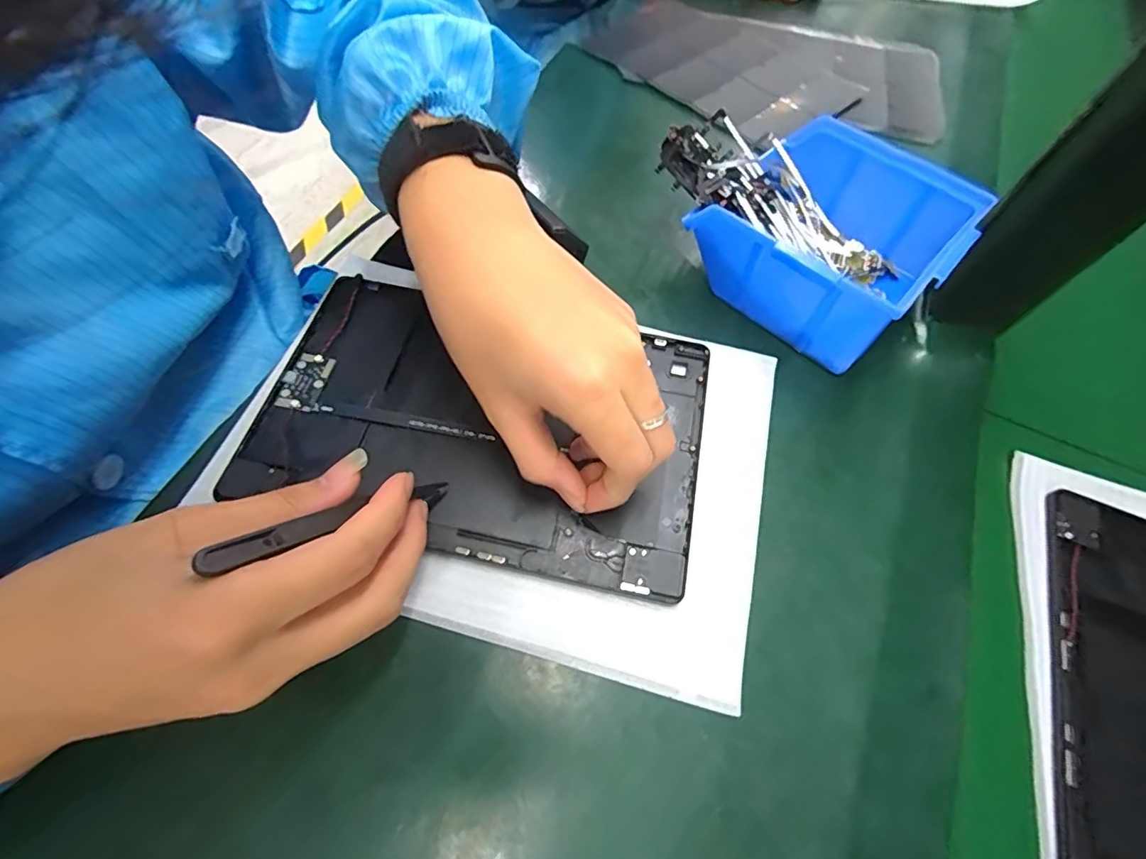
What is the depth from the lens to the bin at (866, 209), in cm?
33.0
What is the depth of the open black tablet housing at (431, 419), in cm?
29.3
